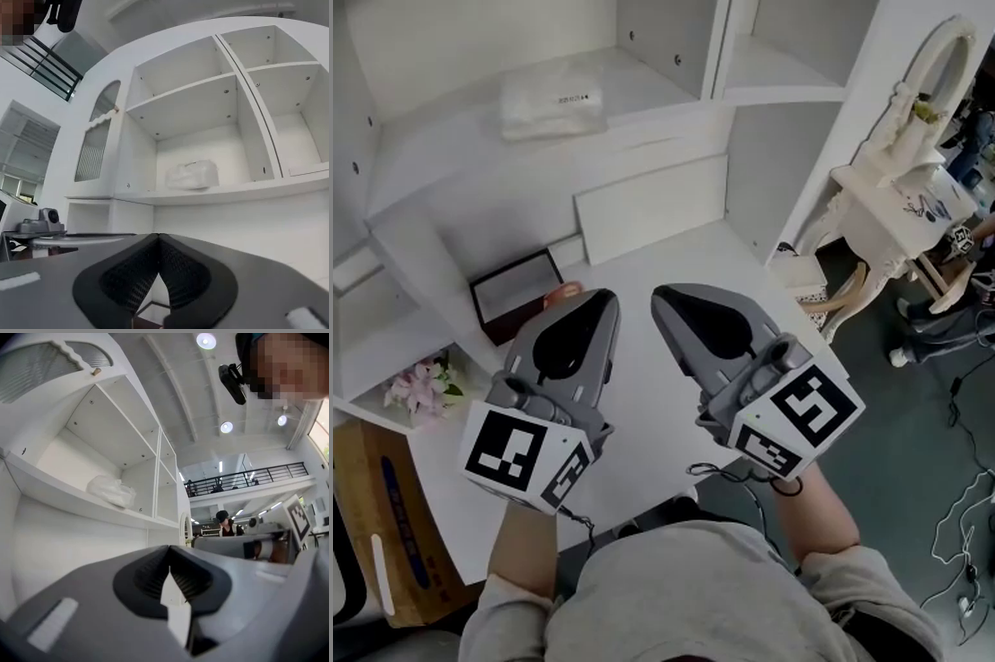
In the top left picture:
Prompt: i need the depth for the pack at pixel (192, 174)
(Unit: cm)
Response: 27.1 centimetres

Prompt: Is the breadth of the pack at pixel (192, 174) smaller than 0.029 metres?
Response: No

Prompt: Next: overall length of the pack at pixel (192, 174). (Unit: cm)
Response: 11.5 centimetres

